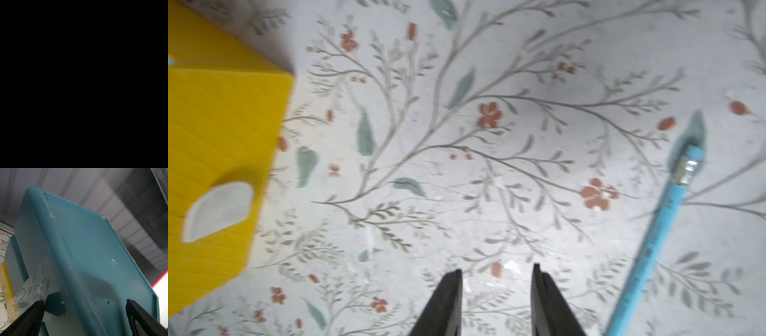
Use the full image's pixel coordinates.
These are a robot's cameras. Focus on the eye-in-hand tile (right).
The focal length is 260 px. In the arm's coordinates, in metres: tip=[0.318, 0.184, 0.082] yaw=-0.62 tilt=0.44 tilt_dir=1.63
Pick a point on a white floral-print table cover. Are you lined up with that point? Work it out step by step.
White floral-print table cover: pixel (501, 71)
Where the gripper would land: (532, 213)
Gap right in the picture ≈ -0.020 m
Gap up in the picture ≈ 0.079 m
Picture right, in the arm's axes = (cos(yaw), sin(yaw)) = (cos(-0.62), sin(-0.62)) = (0.814, -0.581)
Picture up, in the arm's axes = (-sin(yaw), cos(yaw)) = (0.581, 0.814)
Move = gap right · picture right + gap up · picture up = -0.020 · (0.814, -0.581) + 0.079 · (0.581, 0.814) = (0.030, 0.076) m
Goal = tip + move = (0.318, 0.184) + (0.030, 0.076) = (0.348, 0.260) m
Length of the move = √(0.030² + 0.076²) = 0.082 m
Lined up (within 0.02 m)? 0.082 ≥ 0.02, so no
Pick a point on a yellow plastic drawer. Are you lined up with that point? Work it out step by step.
Yellow plastic drawer: pixel (197, 152)
Where the gripper would land: (532, 213)
Gap right in the picture ≈ -0.191 m
Gap up in the picture ≈ 0.033 m
Picture right, in the arm's axes = (cos(yaw), sin(yaw)) = (cos(-0.62), sin(-0.62)) = (0.814, -0.581)
Picture up, in the arm's axes = (-sin(yaw), cos(yaw)) = (0.581, 0.814)
Move = gap right · picture right + gap up · picture up = -0.191 · (0.814, -0.581) + 0.033 · (0.581, 0.814) = (-0.136, 0.138) m
Goal = tip + move = (0.318, 0.184) + (-0.136, 0.138) = (0.182, 0.322) m
Length of the move = √((-0.136)² + 0.138²) = 0.194 m
Lined up (within 0.02 m)? 0.194 ≥ 0.02, so no
